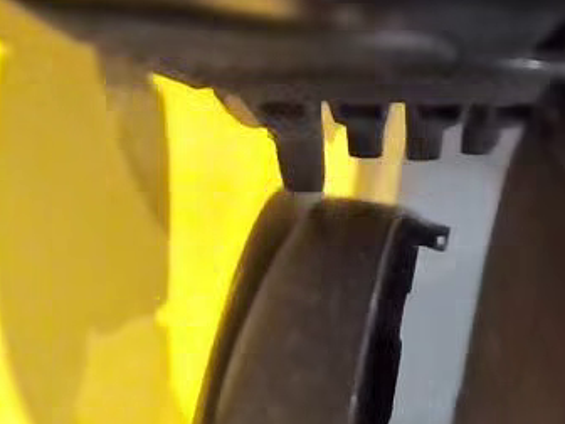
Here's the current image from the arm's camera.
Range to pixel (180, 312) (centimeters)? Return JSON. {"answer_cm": 12.5}
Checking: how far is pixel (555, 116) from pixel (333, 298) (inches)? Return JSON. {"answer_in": 3.8}
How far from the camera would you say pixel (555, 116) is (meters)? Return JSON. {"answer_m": 0.057}
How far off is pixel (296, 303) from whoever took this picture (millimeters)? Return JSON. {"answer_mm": 148}
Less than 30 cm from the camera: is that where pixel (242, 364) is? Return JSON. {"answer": true}
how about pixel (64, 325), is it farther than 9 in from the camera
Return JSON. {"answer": false}
